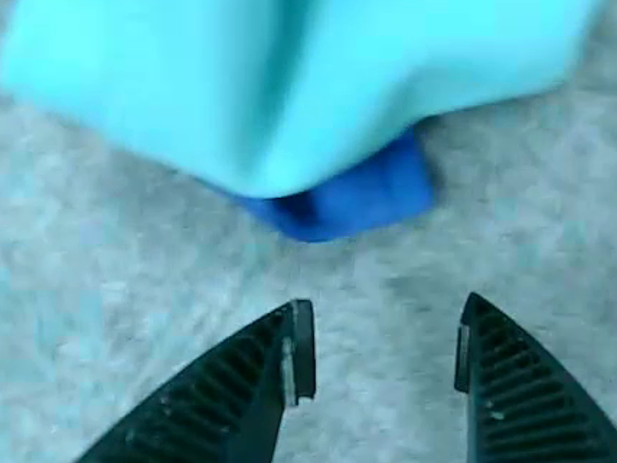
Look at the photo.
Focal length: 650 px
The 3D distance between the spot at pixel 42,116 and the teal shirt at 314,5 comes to 82mm.
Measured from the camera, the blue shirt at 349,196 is 149mm away.
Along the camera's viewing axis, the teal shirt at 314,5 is 106mm out.
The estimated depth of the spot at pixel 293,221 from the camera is 149mm.
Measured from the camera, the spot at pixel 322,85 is 111mm away.
